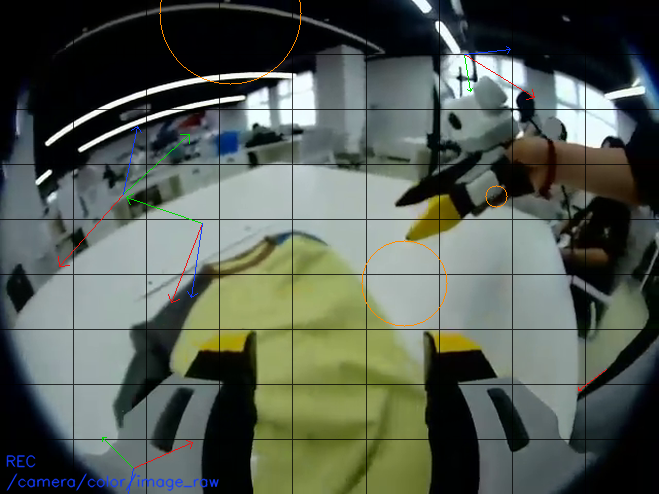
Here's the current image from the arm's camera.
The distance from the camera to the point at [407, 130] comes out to 4.02 metres.
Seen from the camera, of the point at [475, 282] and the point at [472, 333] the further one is the point at [475, 282].
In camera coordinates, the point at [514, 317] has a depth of 0.19 metres.
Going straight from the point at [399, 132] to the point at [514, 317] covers 4.77 metres.
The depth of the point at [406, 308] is 0.23 metres.
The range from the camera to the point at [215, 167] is 1.90 metres.
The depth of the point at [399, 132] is 4.14 metres.
